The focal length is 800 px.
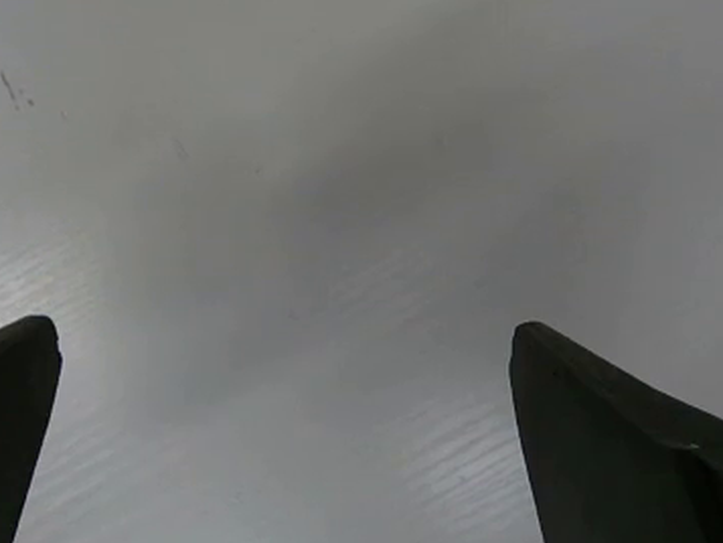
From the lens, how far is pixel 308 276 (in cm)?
25.7

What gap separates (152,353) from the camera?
249mm

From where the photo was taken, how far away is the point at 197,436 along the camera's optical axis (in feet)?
0.832

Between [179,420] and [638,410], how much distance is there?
7.06 inches

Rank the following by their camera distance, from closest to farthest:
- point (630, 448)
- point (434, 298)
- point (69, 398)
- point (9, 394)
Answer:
1. point (630, 448)
2. point (9, 394)
3. point (69, 398)
4. point (434, 298)

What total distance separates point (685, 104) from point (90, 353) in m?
0.217

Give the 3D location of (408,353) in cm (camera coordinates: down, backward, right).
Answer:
(2.7, -26.6, 1.5)

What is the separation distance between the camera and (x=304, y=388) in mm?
260

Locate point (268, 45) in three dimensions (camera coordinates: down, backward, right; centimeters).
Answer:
(-7.2, -25.0, -3.0)

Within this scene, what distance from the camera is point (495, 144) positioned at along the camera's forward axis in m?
0.267

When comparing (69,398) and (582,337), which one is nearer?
(69,398)

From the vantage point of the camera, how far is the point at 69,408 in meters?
0.245

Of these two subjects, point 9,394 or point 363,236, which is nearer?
point 9,394

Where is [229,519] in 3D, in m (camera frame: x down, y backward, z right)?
(0.080, -0.258, -0.043)

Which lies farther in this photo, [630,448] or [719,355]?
[719,355]

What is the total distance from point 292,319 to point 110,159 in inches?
3.02

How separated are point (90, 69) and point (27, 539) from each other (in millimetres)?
148

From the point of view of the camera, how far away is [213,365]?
0.253m

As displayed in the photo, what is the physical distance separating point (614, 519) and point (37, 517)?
0.653 feet

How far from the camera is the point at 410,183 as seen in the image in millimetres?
262

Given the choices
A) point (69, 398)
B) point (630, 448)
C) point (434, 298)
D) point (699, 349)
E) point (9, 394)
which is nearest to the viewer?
point (630, 448)

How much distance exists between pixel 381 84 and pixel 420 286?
6.7 cm

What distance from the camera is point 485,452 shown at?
0.273 m
